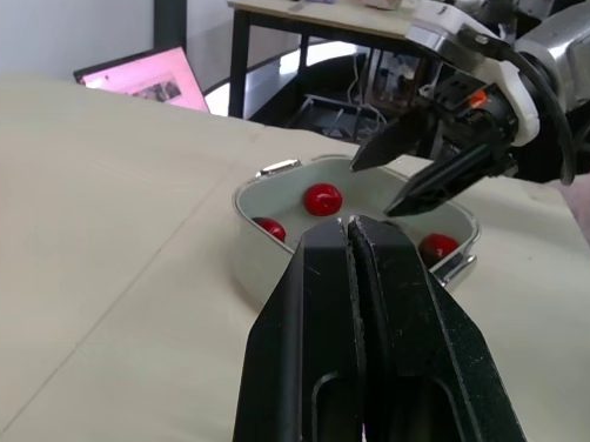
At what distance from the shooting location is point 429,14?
0.837 ft

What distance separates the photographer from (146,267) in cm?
35.9

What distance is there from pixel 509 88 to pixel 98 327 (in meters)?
0.293

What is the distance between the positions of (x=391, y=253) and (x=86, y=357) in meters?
0.265

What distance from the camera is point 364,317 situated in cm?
6.6

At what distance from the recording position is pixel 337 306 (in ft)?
0.210

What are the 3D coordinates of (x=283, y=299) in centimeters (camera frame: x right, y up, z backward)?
(-0.2, -1.1, -6.5)

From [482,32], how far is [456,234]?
134 millimetres

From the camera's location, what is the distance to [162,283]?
1.137 feet

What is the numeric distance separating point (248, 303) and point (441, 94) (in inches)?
7.68

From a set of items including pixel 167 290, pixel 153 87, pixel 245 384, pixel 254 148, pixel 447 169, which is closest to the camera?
pixel 245 384

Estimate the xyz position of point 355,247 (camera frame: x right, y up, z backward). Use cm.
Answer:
(1.0, -0.4, -8.0)

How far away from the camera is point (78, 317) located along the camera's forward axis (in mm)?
309

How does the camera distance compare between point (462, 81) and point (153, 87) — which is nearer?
point (462, 81)

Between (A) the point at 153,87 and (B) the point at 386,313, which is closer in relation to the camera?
(B) the point at 386,313

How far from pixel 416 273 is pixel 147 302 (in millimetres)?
290

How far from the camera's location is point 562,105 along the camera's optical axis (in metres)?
0.273

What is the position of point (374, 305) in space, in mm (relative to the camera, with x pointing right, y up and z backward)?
(11, -12, -66)

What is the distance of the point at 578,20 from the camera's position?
27.1 cm

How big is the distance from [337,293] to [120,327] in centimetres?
27.7

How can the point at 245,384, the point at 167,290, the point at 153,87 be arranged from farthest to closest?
the point at 153,87
the point at 167,290
the point at 245,384

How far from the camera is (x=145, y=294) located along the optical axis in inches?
13.20

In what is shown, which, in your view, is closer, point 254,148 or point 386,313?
point 386,313
